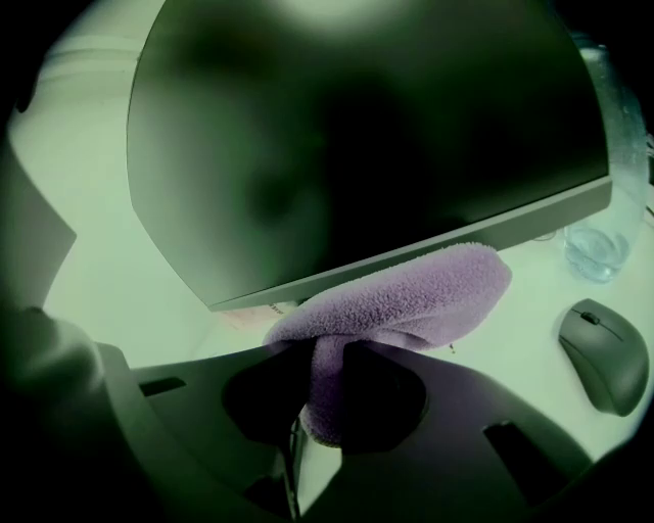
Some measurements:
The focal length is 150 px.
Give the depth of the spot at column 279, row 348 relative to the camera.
7.9 cm.
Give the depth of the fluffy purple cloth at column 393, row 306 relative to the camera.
7.6 cm.
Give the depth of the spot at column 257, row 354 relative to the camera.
6.7 cm.
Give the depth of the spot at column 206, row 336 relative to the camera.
61.0 cm.
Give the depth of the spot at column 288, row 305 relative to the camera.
32.1 cm.
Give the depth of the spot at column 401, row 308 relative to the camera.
7.5 cm.
